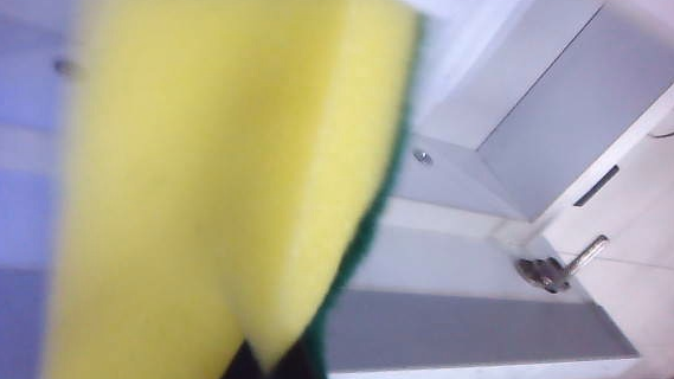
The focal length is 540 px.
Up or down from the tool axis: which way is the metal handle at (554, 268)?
down
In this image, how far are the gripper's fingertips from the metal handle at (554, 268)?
262 millimetres
